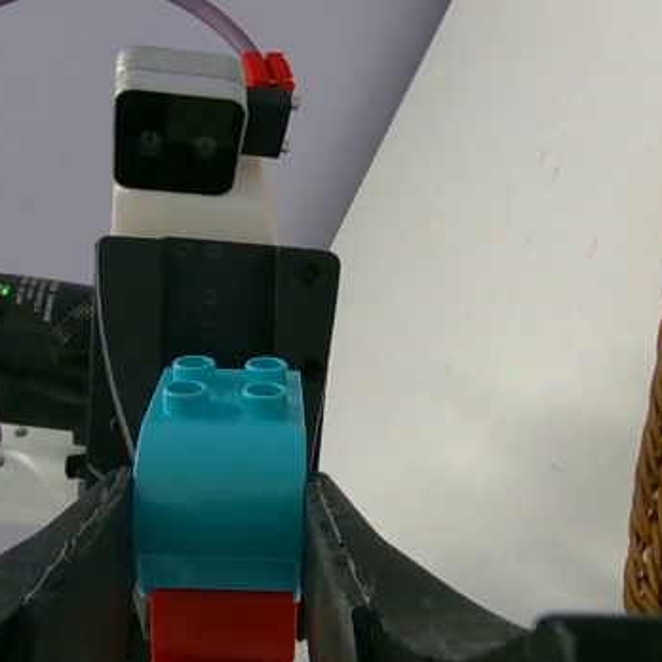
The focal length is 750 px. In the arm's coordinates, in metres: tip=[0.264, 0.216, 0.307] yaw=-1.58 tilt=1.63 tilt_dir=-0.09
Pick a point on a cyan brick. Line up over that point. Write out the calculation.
Cyan brick: at (223, 482)
Where the gripper would land: (220, 484)
Offset right in the picture ≈ 0.007 m
Offset up in the picture ≈ -0.005 m
Picture right, in the arm's axes = (cos(yaw), sin(yaw)) = (cos(-1.58), sin(-1.58)) = (-0.009, -1.000)
Picture up, in the arm's axes = (-sin(yaw), cos(yaw)) = (1.000, -0.009)
Move = offset right × picture right + offset up × picture up = 0.007 × (-0.009, -1.000) + (-0.005) × (1.000, -0.009) = (-0.005, -0.007) m
New position = tip + move = (0.264, 0.216) + (-0.005, -0.007) = (0.259, 0.209) m
Length of the move = √((-0.005)² + (-0.007)²) = 0.009 m
Lined up before the move (within 0.02 m)? 0.009 < 0.02, so yes
